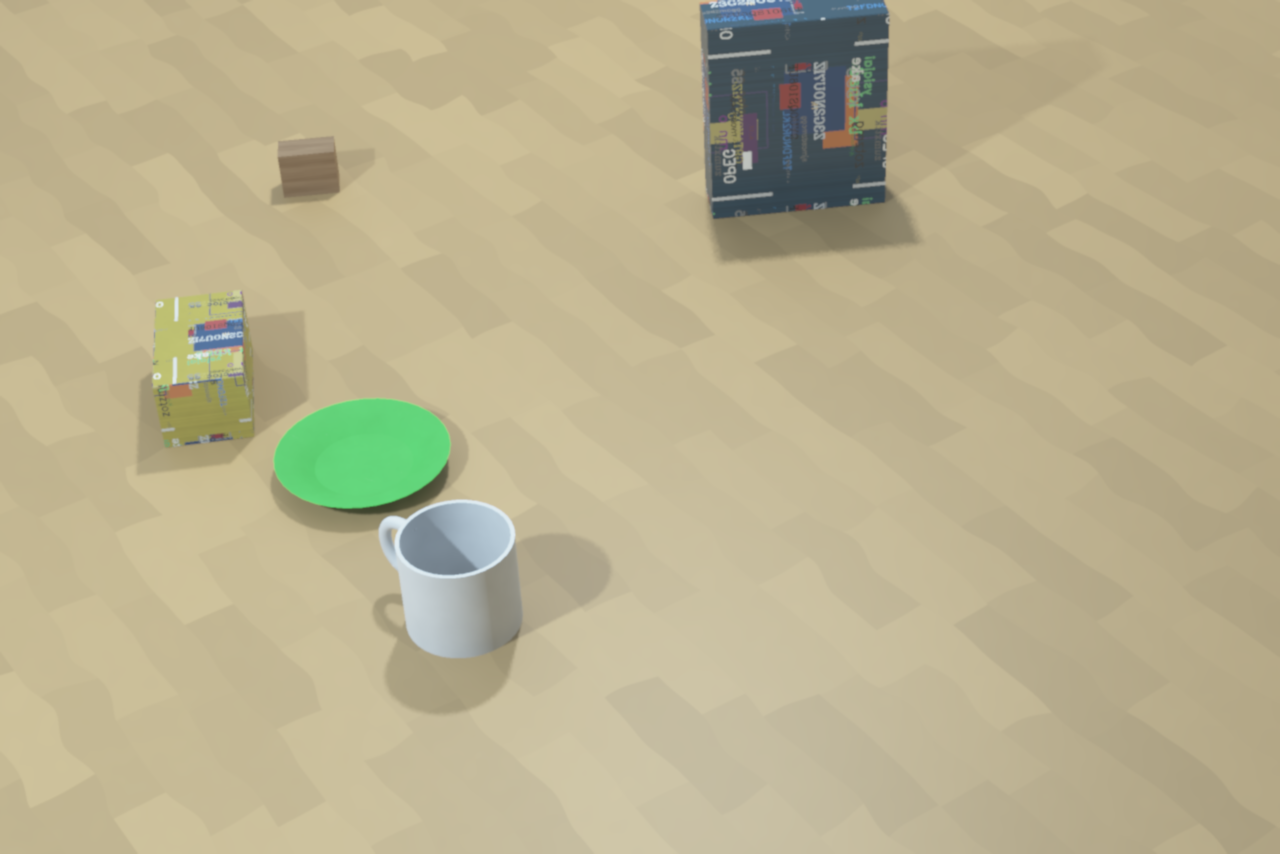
Weighing the box @ <794, 104> against the mug @ <462, 600> for camera distance, the nearer is the mug.
From the lens, the block @ <308, 166> is about two hundred twenty-eight centimetres away.
In this photo, of pixel <899, 42> and pixel <573, 506>, the one closer to the camera is pixel <573, 506>.
In the real scene, the block @ <308, 166> and pixel <1003, 563> are separated by eighty-five centimetres, point to point.
The depth gap between pixel <393, 565> and the farther pixel <871, 135> is thirty-eight centimetres.
The distance between the lens and pixel <1003, 563> is one hundred eighty-one centimetres.
The estimated depth of pixel <853, 0> from the camera is two hundred fourteen centimetres.
From the box @ <794, 104> to the mug @ <462, 600> it is sixty-eight centimetres.
